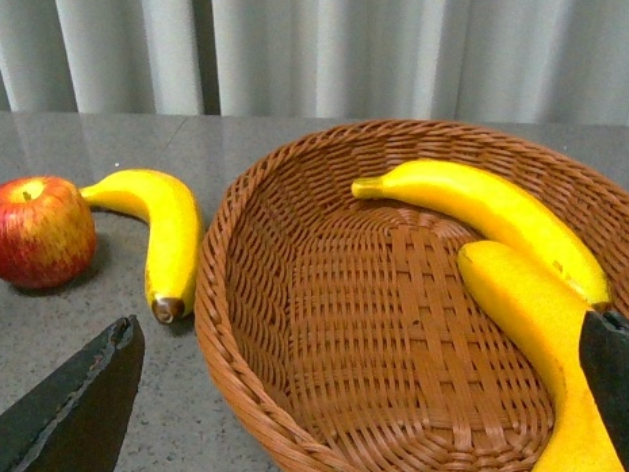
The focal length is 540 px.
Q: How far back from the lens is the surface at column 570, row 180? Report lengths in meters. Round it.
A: 0.37 m
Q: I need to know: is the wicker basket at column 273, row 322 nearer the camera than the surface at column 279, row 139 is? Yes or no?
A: yes
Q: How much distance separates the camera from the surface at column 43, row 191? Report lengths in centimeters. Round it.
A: 34 cm
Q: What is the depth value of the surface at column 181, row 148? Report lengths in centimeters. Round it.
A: 55 cm
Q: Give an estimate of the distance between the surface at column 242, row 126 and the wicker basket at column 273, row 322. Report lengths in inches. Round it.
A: 14 in
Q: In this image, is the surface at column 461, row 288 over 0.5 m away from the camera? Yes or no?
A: no
